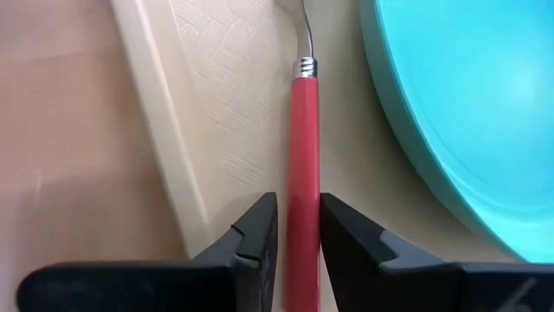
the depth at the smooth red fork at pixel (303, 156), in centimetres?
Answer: Around 10.3 centimetres.
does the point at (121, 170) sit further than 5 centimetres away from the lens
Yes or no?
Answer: yes
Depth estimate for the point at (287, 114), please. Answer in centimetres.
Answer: It's 11.7 centimetres away.
